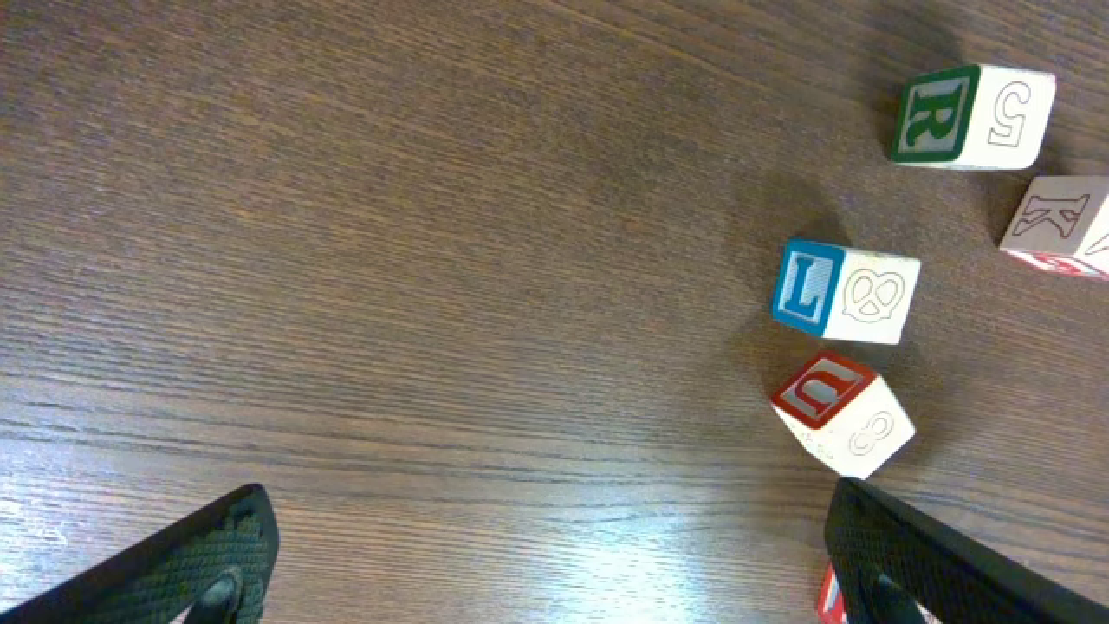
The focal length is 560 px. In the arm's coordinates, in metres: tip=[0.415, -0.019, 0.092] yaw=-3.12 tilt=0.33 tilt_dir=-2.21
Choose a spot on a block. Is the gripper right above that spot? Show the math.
Block: pixel (976, 106)
Where the gripper would land: (493, 354)
Gap right in the image ≈ 0.150 m
Gap up in the image ≈ 0.082 m
Image right, in the arm's axes = (cos(yaw), sin(yaw)) = (cos(-3.12), sin(-3.12)) = (-1.000, -0.022)
Image up, in the arm's axes = (-sin(yaw), cos(yaw)) = (0.022, -1.000)
Move = gap right × image right + gap up × image up = 0.150 × (-1.000, -0.022) + 0.082 × (0.022, -1.000) = (-0.148, -0.085) m
Target = tip + move = (0.415, -0.019) + (-0.148, -0.085) = (0.267, -0.104) m
Length of the move = √((-0.148)² + (-0.085)²) = 0.171 m
Lined up (within 0.02 m)? 0.171 ≥ 0.02, so no
